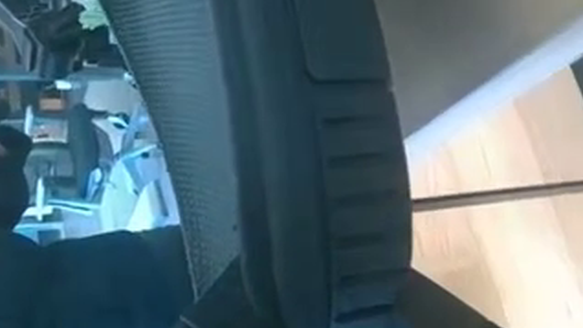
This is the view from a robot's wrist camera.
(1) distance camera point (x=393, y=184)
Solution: 8.1 cm
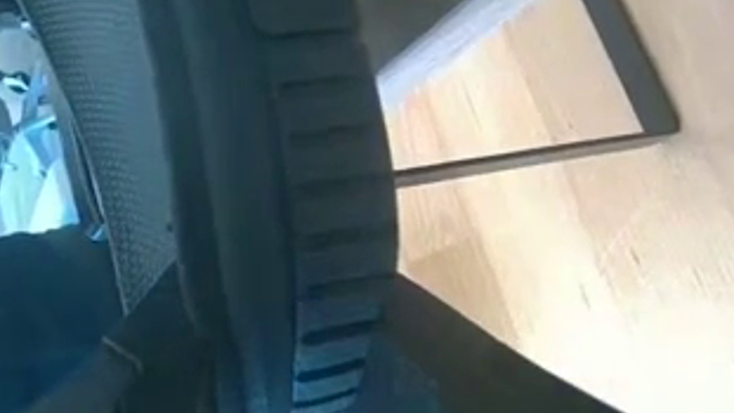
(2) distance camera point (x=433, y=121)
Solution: 32.8 cm
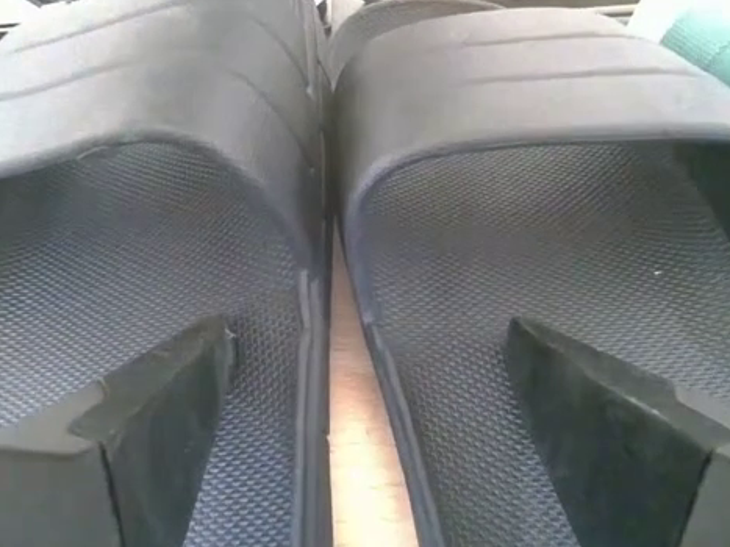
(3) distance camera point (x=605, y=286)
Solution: 12.2 cm
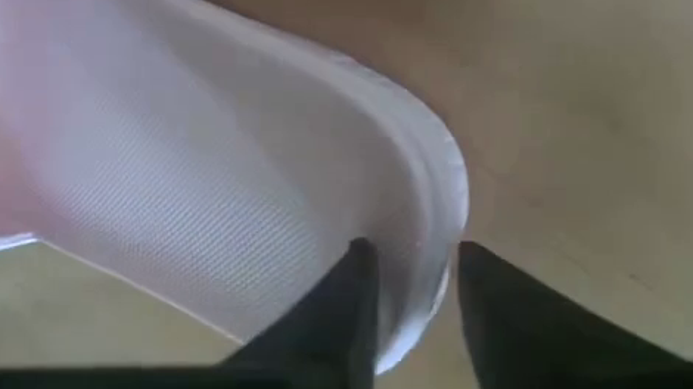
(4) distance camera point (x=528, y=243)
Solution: 10.9 cm
